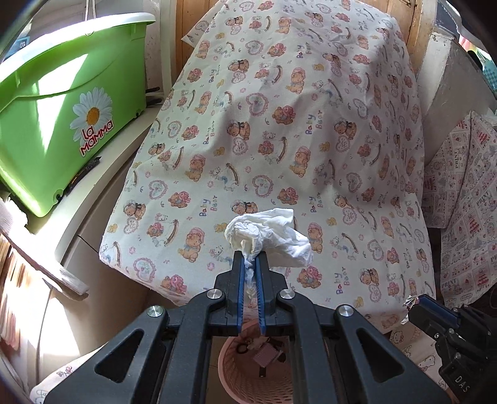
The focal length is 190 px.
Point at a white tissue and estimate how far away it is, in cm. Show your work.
Position in the image: (268, 230)
Edge pixels: (258, 212), (276, 266)
Size in pixels = √((276 - 258)² + (266 - 212)²) = 57 px
True size ≈ 3.8 cm
Distance = focal length · true size / size in pixels = 190 · 3.8 / 57 = 12.7 cm
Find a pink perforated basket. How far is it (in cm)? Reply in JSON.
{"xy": [239, 370], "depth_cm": 42.0}
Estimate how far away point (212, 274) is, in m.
0.214
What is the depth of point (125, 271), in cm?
20.3
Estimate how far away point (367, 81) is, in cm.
22.4
